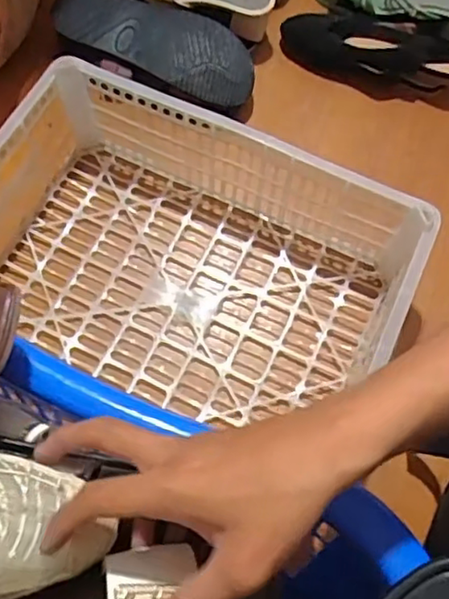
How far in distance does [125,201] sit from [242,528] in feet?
1.66

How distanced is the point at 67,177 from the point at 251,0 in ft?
1.05

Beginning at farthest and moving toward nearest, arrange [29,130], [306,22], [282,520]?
[306,22] > [29,130] > [282,520]

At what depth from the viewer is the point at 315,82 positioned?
32.42 inches

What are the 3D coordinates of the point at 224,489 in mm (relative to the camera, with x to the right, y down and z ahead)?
(0, 97, 328)

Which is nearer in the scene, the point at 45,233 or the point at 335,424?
the point at 335,424

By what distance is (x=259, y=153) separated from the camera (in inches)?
25.60

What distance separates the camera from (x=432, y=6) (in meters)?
0.78

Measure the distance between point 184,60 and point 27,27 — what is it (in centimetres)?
19.8

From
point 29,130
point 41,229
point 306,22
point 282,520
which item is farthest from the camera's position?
point 306,22

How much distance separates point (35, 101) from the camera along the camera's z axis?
0.64 meters

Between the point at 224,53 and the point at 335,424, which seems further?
the point at 224,53

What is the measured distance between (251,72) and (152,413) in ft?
1.70

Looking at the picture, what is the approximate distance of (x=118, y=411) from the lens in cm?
44.4

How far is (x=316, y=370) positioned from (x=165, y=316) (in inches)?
6.98

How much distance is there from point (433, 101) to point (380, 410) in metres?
0.59

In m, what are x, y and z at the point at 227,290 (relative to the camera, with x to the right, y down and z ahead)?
(0.003, -0.011, 0.717)

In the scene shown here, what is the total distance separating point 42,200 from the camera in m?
0.74

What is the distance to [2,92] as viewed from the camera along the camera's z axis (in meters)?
0.80

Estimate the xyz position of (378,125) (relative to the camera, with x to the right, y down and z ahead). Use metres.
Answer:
(0.206, -0.232, 0.815)

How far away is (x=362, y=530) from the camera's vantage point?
0.42 meters

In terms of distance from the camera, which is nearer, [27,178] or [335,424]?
[335,424]

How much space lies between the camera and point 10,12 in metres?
0.72
